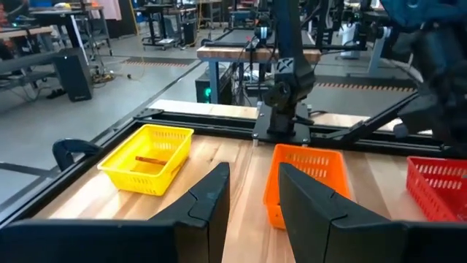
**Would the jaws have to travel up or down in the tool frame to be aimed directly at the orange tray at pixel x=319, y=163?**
Down

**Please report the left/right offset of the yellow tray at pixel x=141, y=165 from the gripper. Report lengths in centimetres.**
Left: 19.5 centimetres

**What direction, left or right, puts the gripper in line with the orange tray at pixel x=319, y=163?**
Right

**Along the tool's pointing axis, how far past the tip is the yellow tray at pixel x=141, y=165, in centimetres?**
Around 31.8 centimetres

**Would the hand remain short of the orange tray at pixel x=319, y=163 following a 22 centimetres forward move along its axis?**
Yes

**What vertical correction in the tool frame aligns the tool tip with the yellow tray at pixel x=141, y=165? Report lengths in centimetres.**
Down: 16.2 centimetres

